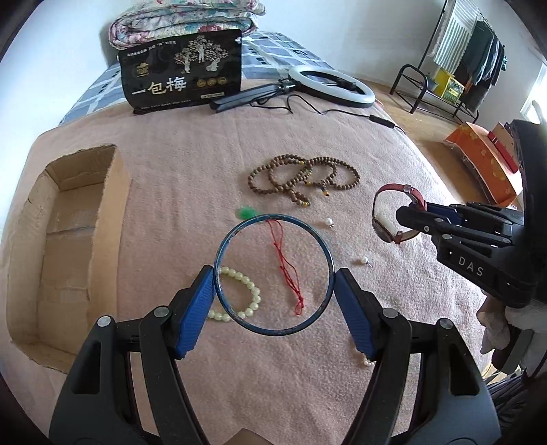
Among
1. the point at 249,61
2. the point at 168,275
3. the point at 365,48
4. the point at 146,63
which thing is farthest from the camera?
the point at 365,48

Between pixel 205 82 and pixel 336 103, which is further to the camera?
pixel 336 103

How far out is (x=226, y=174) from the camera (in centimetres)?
27.1

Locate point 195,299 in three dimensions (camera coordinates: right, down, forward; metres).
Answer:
(-0.033, 0.035, 0.079)

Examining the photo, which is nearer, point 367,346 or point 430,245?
point 367,346

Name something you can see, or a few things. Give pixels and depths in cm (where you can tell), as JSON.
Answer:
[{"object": "red cord", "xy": [289, 270]}, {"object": "folded quilt", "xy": [184, 20]}, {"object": "dark blue bangle", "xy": [225, 239]}, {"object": "black snack bag", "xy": [182, 71], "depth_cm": 29.3}, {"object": "green pendant", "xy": [246, 212]}, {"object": "cream bead bracelet", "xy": [254, 294]}]

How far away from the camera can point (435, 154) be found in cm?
105.9

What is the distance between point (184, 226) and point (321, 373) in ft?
0.704

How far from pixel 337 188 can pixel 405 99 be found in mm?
1919

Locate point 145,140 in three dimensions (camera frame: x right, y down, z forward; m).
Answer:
(-0.215, -0.126, 0.290)

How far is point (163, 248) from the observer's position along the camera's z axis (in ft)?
0.674

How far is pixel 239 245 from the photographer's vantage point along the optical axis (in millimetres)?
221

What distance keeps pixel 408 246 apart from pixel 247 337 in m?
0.239

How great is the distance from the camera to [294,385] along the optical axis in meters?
0.151

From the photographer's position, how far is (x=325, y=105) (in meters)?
0.421

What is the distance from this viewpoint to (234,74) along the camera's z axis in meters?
0.324

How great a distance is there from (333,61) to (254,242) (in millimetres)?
1814

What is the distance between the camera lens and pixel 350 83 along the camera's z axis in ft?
1.641
